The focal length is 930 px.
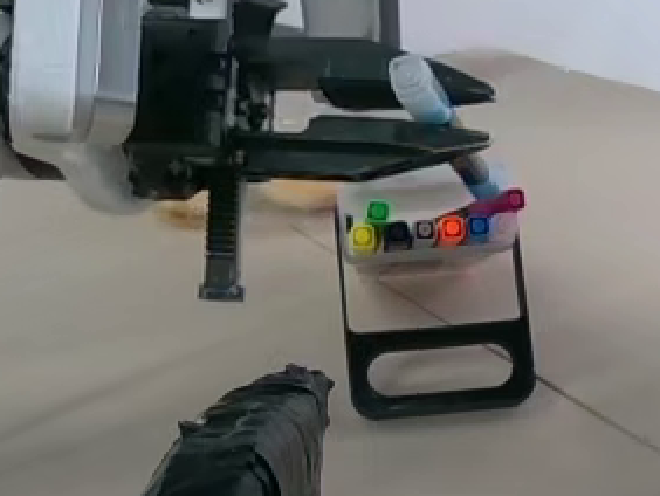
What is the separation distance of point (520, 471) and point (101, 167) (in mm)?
187

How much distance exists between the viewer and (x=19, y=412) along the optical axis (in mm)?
416

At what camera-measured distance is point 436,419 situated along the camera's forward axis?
0.382 m

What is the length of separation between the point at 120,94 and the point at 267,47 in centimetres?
5.8

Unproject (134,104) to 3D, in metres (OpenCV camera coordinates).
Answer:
(-0.055, -0.041, 0.273)

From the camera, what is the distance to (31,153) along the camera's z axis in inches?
11.24

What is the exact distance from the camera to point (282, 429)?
0.275ft

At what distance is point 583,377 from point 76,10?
255 mm

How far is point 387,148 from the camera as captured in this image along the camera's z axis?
1.035ft

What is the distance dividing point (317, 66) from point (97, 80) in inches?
3.06

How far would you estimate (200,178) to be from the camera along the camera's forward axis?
31.7 cm

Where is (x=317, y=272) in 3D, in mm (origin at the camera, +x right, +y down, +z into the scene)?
(-6, 14, 526)

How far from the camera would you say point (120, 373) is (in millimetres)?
442

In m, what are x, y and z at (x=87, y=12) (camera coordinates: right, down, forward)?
(-0.066, -0.064, 0.266)

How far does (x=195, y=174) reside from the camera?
314mm

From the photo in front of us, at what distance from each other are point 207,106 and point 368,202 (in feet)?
0.374

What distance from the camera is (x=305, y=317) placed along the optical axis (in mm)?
477
